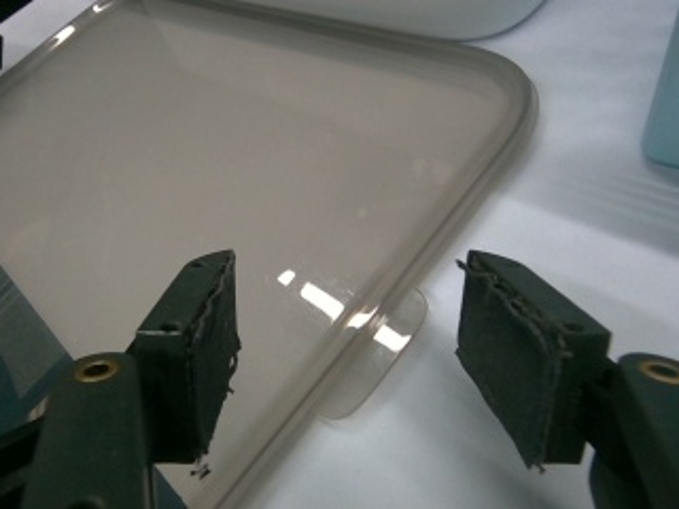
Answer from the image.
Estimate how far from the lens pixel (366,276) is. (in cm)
roughly 14.4 cm
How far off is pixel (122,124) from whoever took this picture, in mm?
roughly 228 mm
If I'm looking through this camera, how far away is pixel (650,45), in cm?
roughly 16.9 cm
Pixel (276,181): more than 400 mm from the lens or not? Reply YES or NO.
NO
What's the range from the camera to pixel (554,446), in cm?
roughly 7.4 cm
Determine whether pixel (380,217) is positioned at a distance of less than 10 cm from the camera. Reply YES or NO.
NO
